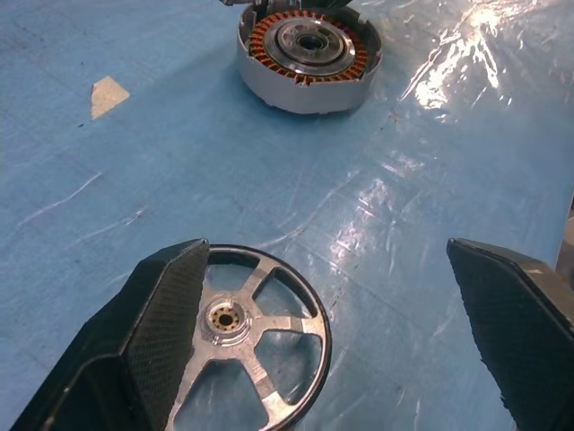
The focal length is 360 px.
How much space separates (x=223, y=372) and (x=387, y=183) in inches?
5.54

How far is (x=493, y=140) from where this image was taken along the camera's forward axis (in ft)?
0.835

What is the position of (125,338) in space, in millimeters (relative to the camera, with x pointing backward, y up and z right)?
(-61, -21, -28)

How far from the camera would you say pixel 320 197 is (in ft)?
0.654

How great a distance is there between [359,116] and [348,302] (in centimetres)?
13.3

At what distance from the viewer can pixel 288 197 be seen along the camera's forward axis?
0.197m

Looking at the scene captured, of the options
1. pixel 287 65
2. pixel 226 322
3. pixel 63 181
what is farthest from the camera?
pixel 287 65

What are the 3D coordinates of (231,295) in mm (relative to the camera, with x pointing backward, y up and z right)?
(-140, -30, -22)

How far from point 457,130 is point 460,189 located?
55 millimetres

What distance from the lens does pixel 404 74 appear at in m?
0.275

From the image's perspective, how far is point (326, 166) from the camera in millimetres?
212

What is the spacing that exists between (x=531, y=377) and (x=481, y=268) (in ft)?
0.084

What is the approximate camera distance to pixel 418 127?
248 millimetres

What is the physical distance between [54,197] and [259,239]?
109 millimetres

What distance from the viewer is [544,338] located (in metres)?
0.064

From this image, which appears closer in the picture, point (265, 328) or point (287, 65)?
point (265, 328)

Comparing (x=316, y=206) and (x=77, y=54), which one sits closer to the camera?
(x=316, y=206)

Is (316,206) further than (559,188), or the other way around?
(559,188)

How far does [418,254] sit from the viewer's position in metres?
0.193

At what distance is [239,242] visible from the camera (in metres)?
0.179

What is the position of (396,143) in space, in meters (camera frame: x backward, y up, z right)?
(-0.235, 0.051, 0.073)

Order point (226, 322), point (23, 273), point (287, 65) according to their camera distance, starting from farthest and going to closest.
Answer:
point (287, 65) > point (23, 273) > point (226, 322)
